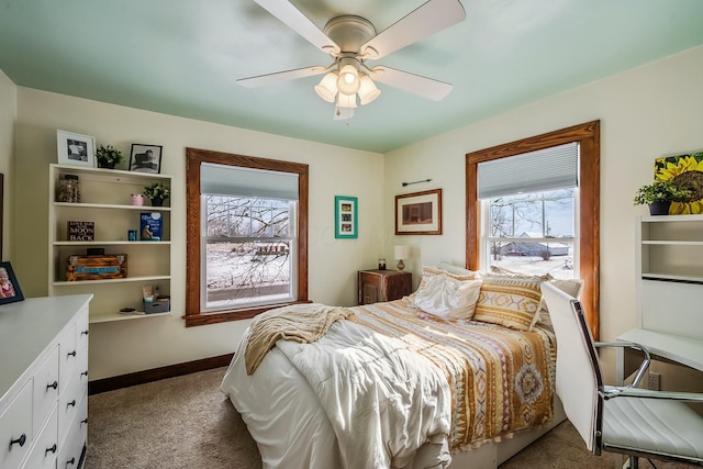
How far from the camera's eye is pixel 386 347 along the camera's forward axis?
1.70m

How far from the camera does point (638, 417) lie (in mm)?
1403

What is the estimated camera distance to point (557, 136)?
2555mm

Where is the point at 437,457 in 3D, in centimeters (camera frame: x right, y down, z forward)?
(40, 103, 140)

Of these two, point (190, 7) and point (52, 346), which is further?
point (190, 7)

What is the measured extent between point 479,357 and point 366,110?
225 centimetres

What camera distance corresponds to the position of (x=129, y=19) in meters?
1.66

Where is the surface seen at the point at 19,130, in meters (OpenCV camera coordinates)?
(-2.68, -0.84, 2.45)

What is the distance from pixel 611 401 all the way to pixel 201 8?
9.44 feet

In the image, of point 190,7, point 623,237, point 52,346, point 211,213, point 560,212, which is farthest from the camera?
point 211,213

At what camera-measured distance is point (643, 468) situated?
183 cm

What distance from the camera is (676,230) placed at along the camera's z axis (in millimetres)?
1974

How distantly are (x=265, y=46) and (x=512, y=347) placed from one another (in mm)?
2426

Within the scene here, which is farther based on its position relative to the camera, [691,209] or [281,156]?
[281,156]

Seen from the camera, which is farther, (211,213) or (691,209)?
(211,213)

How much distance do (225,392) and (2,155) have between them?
242 centimetres

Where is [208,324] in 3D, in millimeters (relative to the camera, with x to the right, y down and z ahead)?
(-1497, 941, 3174)

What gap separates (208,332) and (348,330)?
6.30 ft

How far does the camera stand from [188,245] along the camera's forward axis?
3.08m

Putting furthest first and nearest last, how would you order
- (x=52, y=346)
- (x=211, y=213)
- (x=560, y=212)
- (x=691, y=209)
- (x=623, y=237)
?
(x=211, y=213)
(x=560, y=212)
(x=623, y=237)
(x=691, y=209)
(x=52, y=346)

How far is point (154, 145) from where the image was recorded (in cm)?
286

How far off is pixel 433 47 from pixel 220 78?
5.04 feet

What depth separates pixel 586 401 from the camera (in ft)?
4.48
